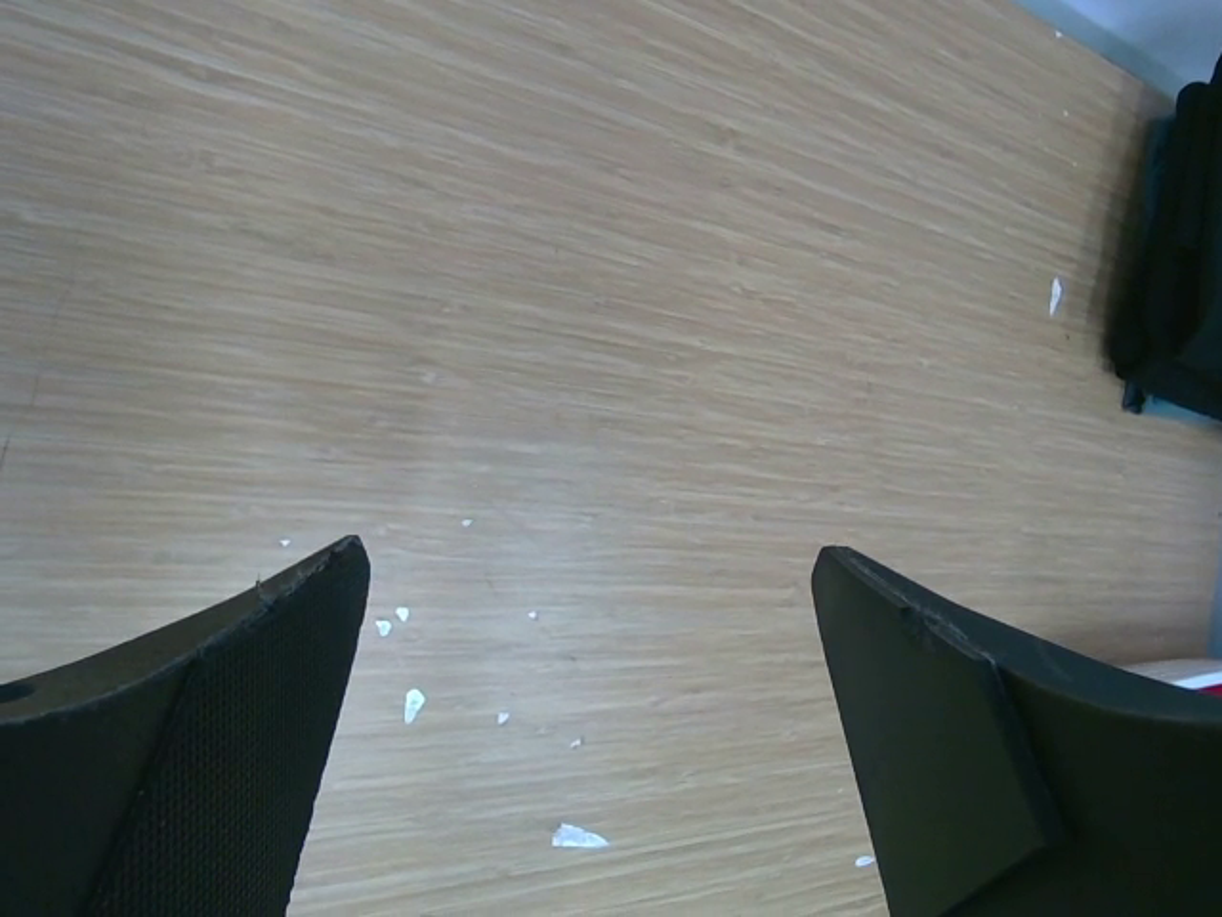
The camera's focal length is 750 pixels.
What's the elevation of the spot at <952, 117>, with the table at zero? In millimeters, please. Its height is 0 mm.
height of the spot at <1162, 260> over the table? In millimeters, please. Its height is 48 mm.
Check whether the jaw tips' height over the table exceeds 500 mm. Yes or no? No.
